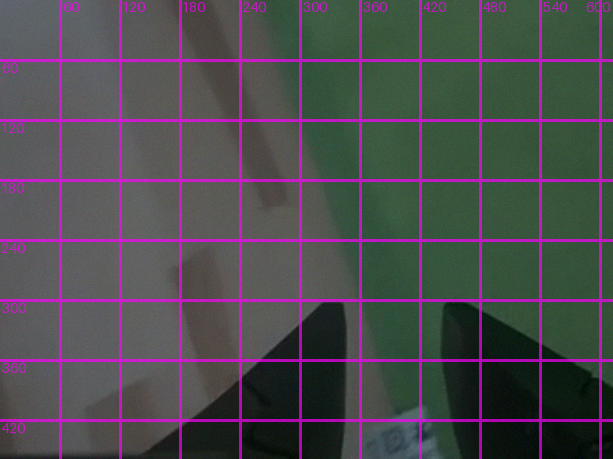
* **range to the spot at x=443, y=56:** 16 cm
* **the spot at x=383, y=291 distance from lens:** 16 cm
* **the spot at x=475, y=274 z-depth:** 15 cm
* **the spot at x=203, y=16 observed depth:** 21 cm
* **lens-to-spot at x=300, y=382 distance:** 7 cm
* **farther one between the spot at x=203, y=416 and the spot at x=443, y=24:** the spot at x=443, y=24
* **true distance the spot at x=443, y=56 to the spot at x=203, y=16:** 9 cm
